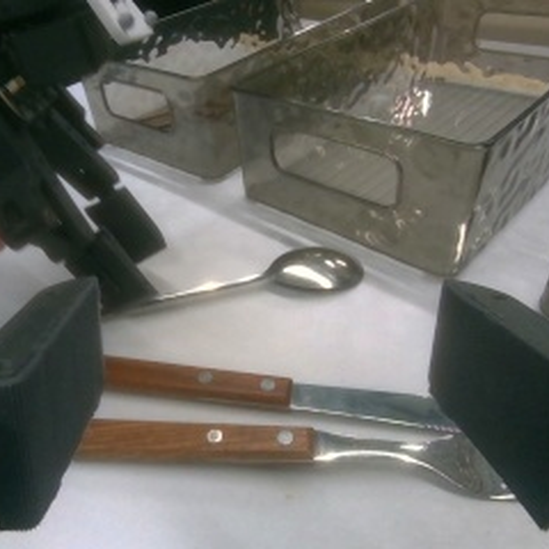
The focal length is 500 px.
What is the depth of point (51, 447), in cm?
7.6
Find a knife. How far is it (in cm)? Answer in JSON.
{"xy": [131, 374], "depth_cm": 22.2}
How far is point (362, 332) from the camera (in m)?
0.239
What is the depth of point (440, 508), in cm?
17.3
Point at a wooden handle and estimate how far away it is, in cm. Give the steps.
Pixel: (129, 440)
Opposite edges: (195, 460), (196, 423)
Size in pixels = √((196 − 195)² + (460 − 423)²) = 37 px
Physical size ≈ 1.3 cm
Depth = focal length × physical size ÷ size in pixels = 500 × 1.3 ÷ 37 = 17.6 cm
